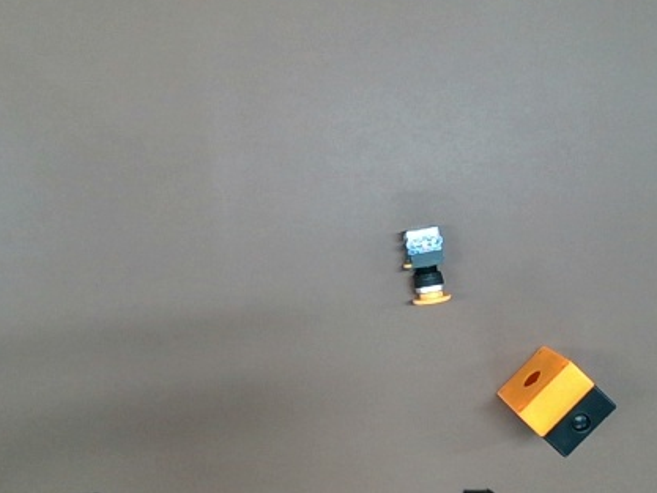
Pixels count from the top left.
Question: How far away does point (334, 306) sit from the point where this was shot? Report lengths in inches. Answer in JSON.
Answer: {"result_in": 24.9}

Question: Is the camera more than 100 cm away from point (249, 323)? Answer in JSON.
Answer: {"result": false}

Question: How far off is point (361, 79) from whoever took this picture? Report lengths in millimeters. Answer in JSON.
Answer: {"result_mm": 621}

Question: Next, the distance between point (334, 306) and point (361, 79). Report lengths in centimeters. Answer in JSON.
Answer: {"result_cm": 23.1}

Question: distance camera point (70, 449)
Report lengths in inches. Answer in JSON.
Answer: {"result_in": 25.2}

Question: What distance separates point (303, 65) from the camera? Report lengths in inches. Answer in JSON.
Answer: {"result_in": 24.4}

